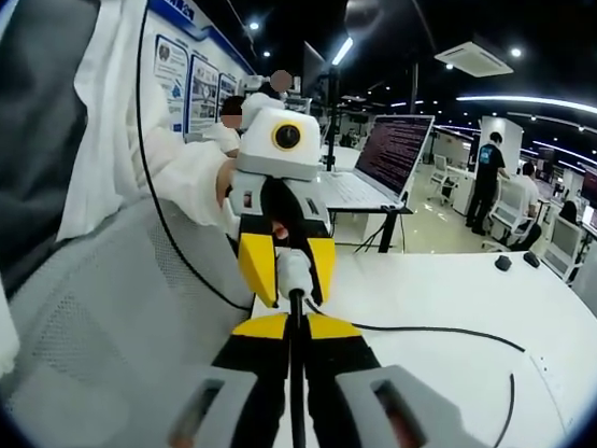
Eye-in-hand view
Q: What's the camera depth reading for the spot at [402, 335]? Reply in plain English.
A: From the lens, the spot at [402, 335] is about 13.5 inches away.
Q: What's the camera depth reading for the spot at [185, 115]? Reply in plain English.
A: From the lens, the spot at [185, 115] is about 84.7 inches away.
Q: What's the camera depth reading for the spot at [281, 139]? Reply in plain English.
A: From the lens, the spot at [281, 139] is about 7.2 inches away.
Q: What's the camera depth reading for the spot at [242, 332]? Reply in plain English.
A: From the lens, the spot at [242, 332] is about 3.5 inches away.
